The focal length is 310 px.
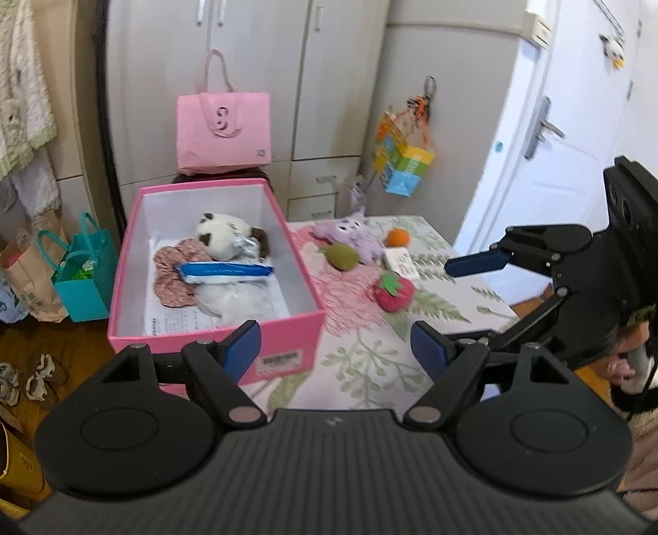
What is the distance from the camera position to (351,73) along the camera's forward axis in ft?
3.588

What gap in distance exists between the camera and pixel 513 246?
21.0 centimetres

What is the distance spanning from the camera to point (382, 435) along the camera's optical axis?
0.053m

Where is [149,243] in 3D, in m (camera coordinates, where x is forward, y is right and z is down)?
(0.445, -0.301, -0.016)

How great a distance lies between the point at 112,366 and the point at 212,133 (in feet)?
3.178

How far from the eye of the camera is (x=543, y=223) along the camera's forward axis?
1076mm

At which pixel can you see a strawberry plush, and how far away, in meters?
(395, 290), 0.432 meters

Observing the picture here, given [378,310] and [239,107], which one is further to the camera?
[239,107]

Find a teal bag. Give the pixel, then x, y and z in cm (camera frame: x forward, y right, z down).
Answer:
(82, 271), at (81.1, -87.6, 6.4)

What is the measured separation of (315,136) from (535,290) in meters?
1.431

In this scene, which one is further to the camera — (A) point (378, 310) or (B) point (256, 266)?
(A) point (378, 310)

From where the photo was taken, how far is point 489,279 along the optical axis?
118.5 centimetres

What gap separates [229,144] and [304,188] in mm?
484

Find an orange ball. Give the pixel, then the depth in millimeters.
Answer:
(397,237), 553 millimeters

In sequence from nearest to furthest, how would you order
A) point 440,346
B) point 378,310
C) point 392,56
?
1. point 440,346
2. point 378,310
3. point 392,56

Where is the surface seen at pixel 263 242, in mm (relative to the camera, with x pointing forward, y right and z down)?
(483, -110, -18)

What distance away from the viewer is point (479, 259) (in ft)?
0.754

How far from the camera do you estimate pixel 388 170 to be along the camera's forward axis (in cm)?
103.3

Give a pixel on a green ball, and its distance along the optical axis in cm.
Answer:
(341, 256), 48.8 cm

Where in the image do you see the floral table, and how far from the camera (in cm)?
(370,362), 36.7 cm

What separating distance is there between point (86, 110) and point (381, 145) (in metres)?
1.181

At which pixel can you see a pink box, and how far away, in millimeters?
(288,329), 272 millimeters

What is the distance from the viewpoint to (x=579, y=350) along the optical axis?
110 millimetres
